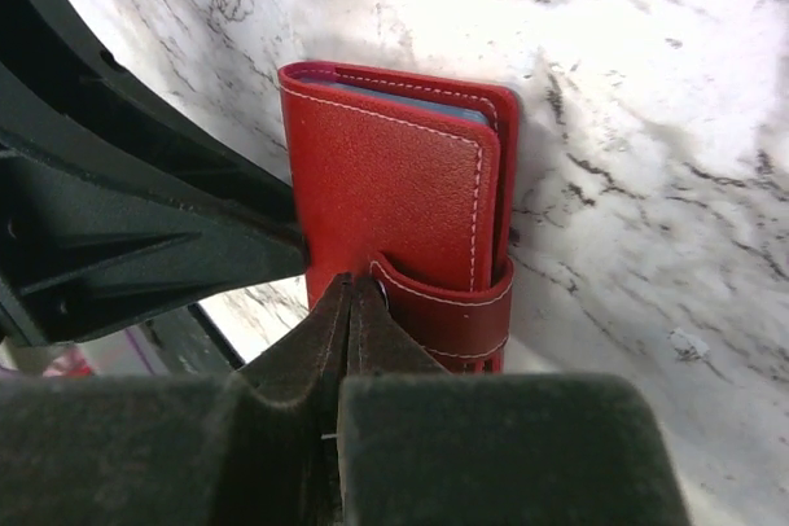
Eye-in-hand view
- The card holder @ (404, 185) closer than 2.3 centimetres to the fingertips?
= no
